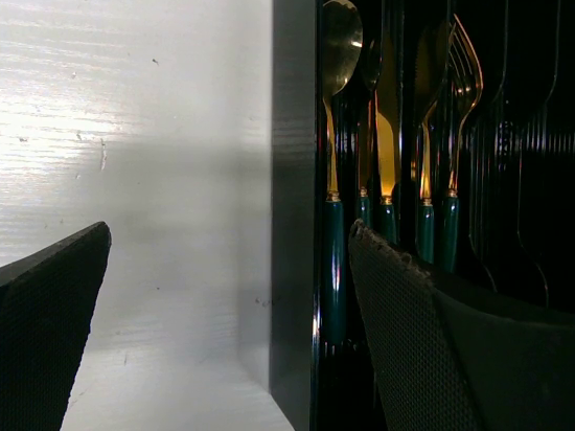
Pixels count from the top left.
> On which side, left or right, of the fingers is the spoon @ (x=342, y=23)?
right
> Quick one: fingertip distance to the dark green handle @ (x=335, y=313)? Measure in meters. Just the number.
0.109
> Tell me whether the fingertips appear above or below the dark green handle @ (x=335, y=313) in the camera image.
above
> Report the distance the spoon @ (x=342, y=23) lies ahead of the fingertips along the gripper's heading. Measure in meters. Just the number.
0.106
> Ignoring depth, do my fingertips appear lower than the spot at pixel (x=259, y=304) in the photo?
no
